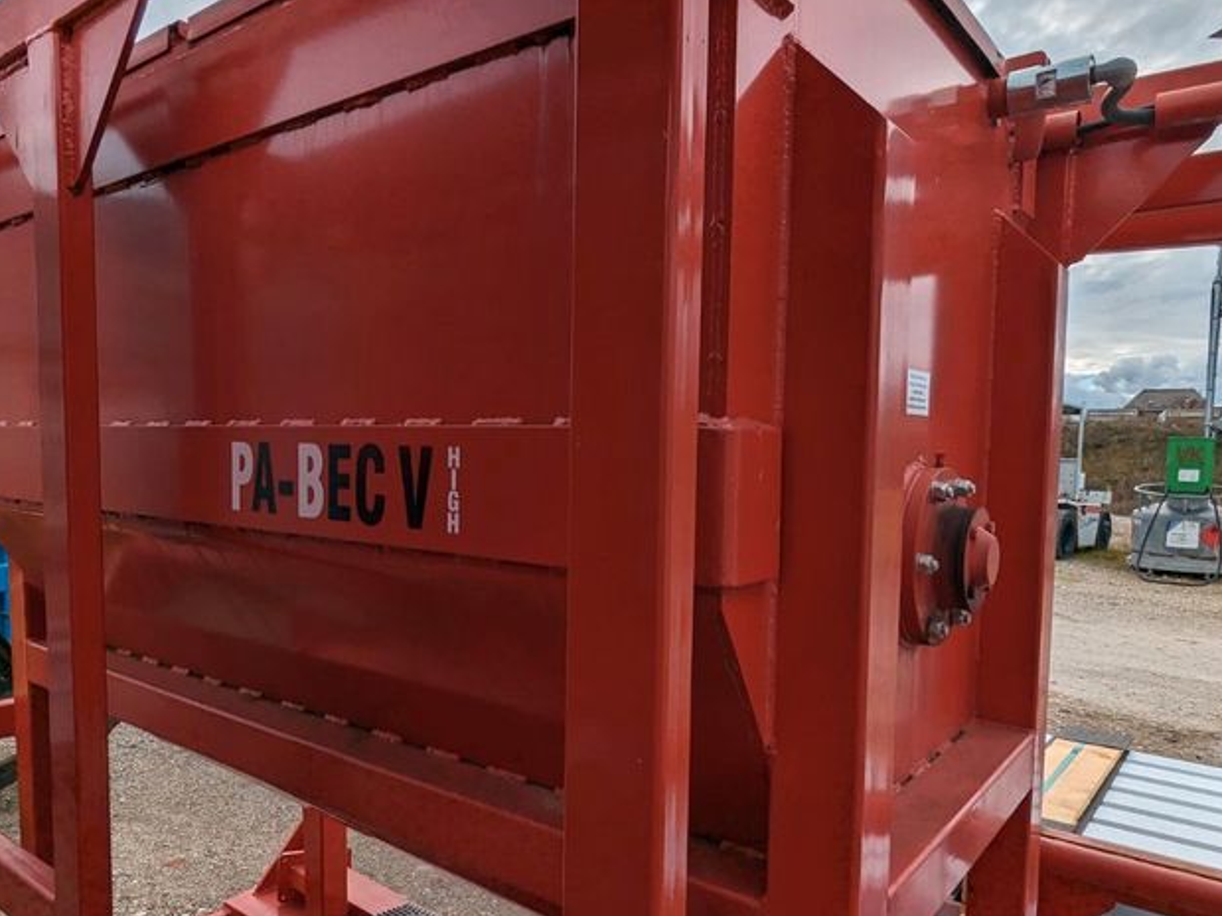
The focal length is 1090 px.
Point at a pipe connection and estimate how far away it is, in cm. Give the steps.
Location: (1076, 89)
Endpoints: (1003, 85), (1151, 109)
Size in the image = √((1151 − 1003)² + (109 − 85)²) = 150 px
Physical size ≈ 25.3 cm
Depth = focal length × physical size ÷ size in the image = 1090 × 25.3 ÷ 150 = 183.8 cm
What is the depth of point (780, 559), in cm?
151.1
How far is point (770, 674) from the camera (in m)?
1.534
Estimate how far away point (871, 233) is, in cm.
143.7
